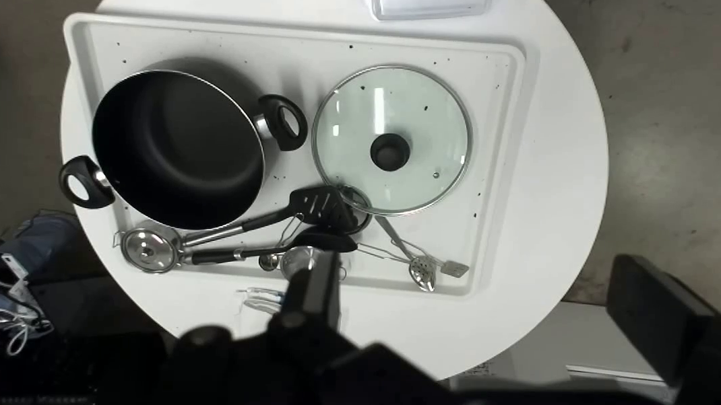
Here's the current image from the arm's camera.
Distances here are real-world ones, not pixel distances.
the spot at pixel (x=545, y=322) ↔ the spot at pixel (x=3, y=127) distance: 6.0 ft
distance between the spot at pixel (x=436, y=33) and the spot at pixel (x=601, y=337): 4.1 ft
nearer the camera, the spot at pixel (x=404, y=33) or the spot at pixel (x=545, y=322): the spot at pixel (x=404, y=33)
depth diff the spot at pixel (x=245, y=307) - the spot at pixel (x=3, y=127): -2.0 ft
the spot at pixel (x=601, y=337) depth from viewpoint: 5.0 ft
